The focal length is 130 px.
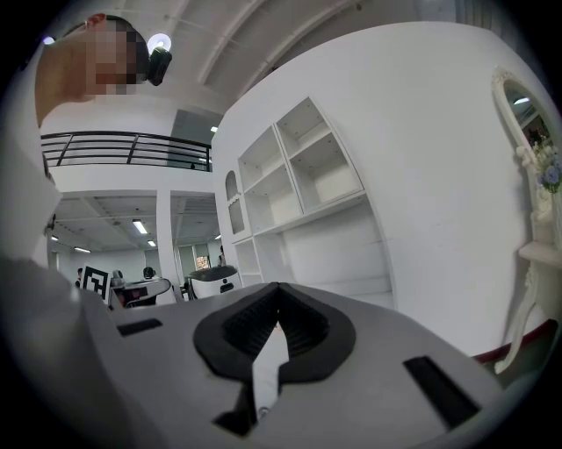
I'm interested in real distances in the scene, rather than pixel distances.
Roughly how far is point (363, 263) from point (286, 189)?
28.19 inches

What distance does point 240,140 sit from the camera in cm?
152.6

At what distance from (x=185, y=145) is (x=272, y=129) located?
2.848 metres

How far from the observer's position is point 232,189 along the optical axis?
3.335 feet

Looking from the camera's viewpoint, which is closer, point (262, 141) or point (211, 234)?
point (262, 141)

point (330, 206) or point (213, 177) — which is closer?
point (330, 206)

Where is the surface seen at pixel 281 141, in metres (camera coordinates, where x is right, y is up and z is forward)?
(0.002, 0.462, 0.698)

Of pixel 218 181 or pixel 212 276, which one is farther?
pixel 218 181

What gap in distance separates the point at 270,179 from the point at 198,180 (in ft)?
6.295

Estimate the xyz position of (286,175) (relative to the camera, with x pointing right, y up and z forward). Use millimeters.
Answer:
(36, 298, 837)

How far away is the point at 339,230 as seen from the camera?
2.529ft

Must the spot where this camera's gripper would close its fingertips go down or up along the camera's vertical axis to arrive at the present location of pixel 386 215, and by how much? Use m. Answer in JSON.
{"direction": "up", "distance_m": 0.085}

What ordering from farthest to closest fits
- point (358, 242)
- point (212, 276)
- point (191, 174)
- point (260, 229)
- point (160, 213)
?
point (191, 174) > point (160, 213) > point (212, 276) > point (260, 229) > point (358, 242)

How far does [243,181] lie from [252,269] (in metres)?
0.715

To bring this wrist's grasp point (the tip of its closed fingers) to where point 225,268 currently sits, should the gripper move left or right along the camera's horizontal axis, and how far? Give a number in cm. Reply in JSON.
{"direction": "left", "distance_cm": 63.7}

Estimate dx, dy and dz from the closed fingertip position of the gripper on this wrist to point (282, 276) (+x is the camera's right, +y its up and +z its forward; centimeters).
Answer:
(1.6, -35.8, 83.4)

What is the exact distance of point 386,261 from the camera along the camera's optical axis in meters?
0.585

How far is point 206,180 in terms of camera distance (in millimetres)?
2180

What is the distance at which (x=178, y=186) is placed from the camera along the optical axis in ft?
5.945

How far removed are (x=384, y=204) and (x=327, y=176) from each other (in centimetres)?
36.4

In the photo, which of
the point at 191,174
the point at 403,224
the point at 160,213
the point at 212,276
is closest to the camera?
the point at 403,224

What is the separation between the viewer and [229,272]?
1.403 metres

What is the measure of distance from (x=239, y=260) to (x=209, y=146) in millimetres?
2796

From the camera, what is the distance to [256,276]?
1067mm

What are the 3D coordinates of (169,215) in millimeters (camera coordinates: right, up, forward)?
(-1669, 92, 1629)

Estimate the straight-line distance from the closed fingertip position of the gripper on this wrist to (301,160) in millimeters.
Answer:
723

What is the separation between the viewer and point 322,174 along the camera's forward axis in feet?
2.614
